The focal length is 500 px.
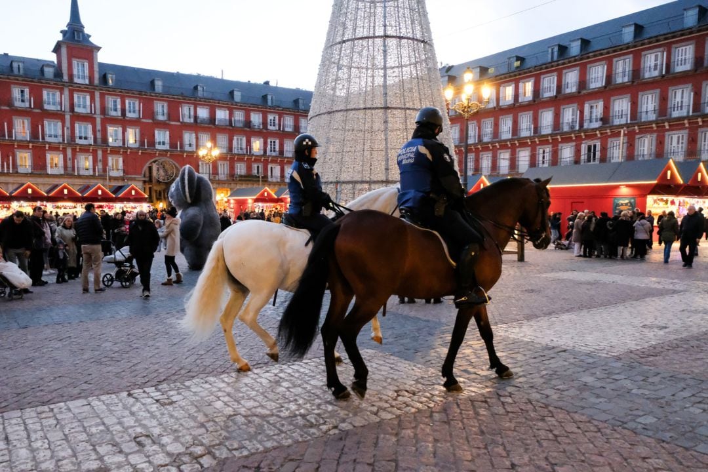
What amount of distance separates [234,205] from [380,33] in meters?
27.7

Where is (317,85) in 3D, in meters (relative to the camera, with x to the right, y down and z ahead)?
(-0.78, -3.21, 10.67)

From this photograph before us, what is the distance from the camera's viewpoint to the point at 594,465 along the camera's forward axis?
3.03 metres

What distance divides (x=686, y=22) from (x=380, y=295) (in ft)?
132

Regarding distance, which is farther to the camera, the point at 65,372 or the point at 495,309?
the point at 495,309

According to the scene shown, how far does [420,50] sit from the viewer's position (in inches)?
402

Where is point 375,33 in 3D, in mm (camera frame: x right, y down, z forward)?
(439, -4046, 9992)

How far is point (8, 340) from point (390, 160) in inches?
273

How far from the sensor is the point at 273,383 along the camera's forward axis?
4.47m

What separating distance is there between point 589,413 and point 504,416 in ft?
2.18

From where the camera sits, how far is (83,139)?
46.3 metres

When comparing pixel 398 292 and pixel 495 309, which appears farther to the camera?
pixel 495 309

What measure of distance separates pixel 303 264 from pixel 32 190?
69.7 feet

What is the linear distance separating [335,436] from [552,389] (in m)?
2.07

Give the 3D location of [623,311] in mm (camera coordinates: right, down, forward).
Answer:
(4226, 1189, 7844)

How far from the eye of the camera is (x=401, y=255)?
404cm

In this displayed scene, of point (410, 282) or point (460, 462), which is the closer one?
point (460, 462)

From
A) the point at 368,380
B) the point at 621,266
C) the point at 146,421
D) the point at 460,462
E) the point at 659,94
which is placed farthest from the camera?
the point at 659,94

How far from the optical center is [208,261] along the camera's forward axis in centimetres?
489

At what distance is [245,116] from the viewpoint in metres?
54.2

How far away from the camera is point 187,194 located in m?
12.5

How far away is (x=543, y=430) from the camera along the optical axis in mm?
3502

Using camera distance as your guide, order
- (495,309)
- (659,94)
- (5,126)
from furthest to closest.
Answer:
(5,126), (659,94), (495,309)
